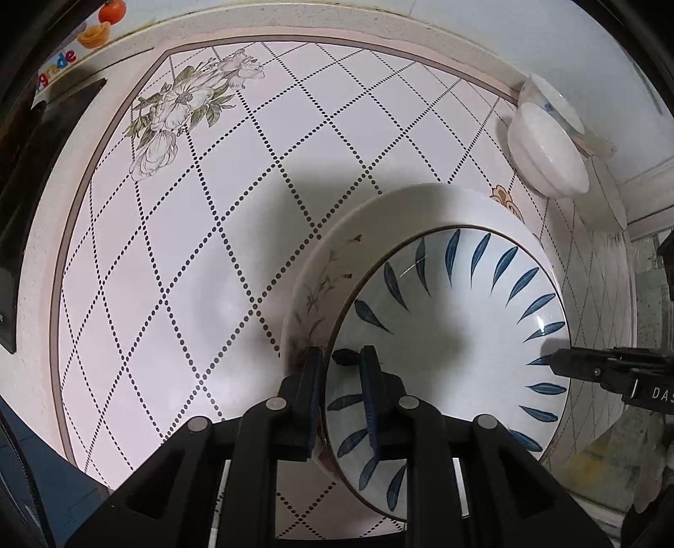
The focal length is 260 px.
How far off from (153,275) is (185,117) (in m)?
0.146

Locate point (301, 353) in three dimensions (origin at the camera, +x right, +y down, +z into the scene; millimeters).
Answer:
(-17, 29, 112)

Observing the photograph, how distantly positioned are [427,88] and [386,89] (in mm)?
55

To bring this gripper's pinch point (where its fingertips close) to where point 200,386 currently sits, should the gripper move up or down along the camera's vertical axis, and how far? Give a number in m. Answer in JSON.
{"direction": "down", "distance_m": 0.028}

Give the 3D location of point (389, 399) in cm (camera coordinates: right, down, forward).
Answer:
(1.6, 3.7, 7.8)

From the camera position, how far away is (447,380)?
138 mm

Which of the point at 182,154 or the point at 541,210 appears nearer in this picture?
the point at 182,154

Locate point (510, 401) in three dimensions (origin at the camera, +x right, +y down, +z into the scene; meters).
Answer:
(0.117, 0.078, 0.137)

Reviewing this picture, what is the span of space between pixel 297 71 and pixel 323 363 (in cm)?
26.2

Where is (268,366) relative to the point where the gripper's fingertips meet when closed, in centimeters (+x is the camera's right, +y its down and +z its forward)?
(-4.3, 1.4, 1.9)

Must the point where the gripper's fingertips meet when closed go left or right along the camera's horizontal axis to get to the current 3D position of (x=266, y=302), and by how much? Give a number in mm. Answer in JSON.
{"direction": "left", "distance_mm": 45}

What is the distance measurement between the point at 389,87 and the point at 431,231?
0.609ft

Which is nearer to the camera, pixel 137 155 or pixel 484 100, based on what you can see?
pixel 137 155

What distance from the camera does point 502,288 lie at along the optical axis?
0.145m

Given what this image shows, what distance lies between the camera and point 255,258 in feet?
0.518

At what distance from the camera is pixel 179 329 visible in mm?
144

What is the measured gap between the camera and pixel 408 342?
0.446 ft

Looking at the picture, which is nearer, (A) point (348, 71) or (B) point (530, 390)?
(B) point (530, 390)

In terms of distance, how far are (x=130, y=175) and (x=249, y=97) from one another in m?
0.125

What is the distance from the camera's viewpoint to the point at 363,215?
12.3 centimetres

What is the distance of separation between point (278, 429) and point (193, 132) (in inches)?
8.80

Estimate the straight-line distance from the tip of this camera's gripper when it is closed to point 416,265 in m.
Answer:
0.061

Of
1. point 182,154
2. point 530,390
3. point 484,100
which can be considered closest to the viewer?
point 530,390

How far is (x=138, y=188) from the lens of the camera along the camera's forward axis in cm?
15.2

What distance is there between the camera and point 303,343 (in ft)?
0.369

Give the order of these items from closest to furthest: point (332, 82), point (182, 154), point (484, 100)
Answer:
point (182, 154), point (332, 82), point (484, 100)

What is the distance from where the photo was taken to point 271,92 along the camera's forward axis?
0.181 meters
